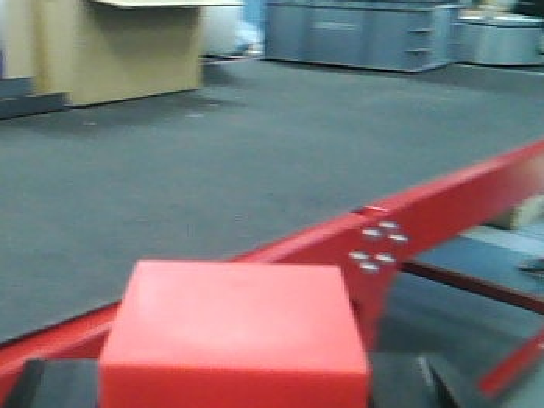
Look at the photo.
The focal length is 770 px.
[request] Range to the spot at pixel (329, 19) (metres)?
[reply] 2.37 m
[request] Which one is less deep in the scene, the spot at pixel (70, 192) or the spot at pixel (432, 81)?
[reply] the spot at pixel (70, 192)
[request] Order the spot at pixel (315, 119) and the spot at pixel (388, 220) by distance to the camera: which is closest?
[reply] the spot at pixel (388, 220)
[request] Which is further into the scene, the spot at pixel (524, 69) or the spot at pixel (69, 123)?
[reply] the spot at pixel (524, 69)
